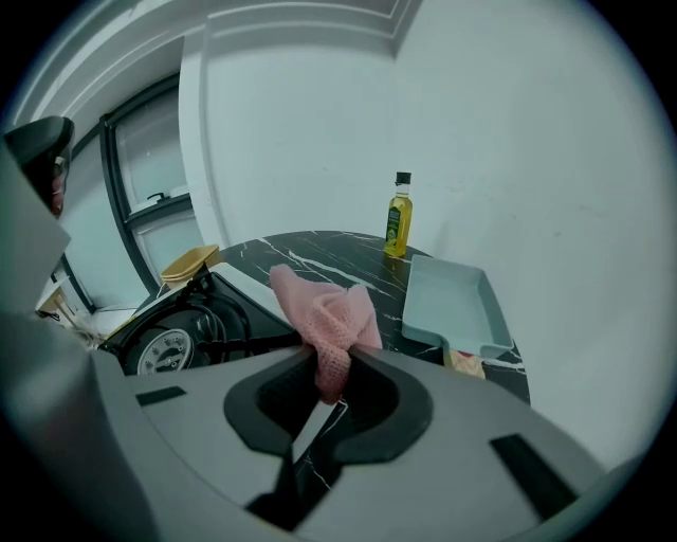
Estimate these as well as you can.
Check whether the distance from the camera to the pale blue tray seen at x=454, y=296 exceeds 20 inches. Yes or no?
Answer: no
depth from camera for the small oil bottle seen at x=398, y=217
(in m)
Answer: 0.358 meters
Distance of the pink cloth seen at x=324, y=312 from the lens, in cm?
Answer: 9.6 centimeters
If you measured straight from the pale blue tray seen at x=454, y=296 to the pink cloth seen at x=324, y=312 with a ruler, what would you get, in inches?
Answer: 11.4 inches
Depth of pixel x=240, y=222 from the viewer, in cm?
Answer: 73.0 centimeters
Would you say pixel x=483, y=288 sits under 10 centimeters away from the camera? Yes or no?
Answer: no
